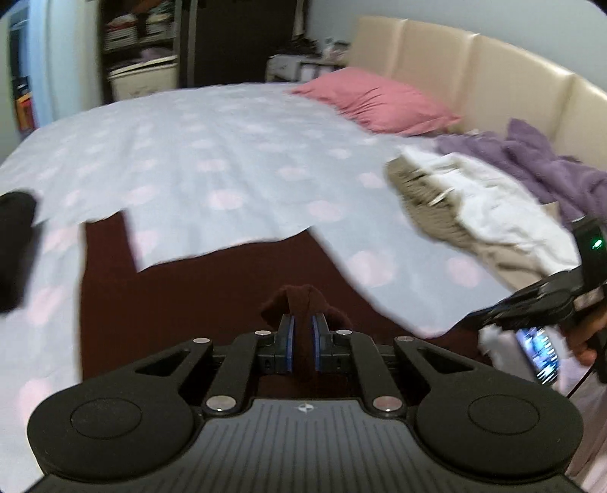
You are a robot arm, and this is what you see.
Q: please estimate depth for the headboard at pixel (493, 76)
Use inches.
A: roughly 31.2 in
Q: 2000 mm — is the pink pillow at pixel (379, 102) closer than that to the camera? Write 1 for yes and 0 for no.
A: 1
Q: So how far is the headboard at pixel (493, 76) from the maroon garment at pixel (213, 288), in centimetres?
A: roughly 126.4 cm
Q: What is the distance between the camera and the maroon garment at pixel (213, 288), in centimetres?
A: roughly 34.8 cm
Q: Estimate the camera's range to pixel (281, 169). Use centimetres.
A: roughly 61.8 cm
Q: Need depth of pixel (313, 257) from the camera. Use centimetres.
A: roughly 41.4 cm
